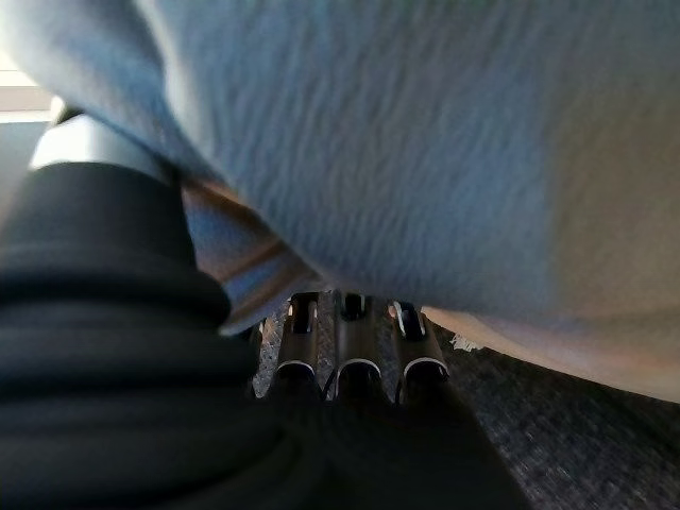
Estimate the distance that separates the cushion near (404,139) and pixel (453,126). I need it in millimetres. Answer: 8 mm
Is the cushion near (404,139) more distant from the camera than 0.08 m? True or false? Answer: false
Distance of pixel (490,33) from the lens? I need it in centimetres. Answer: 4.7 cm
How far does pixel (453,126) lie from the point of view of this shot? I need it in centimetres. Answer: 5.4 cm
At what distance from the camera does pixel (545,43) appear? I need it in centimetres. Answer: 4.7 cm
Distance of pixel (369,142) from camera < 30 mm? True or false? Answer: false
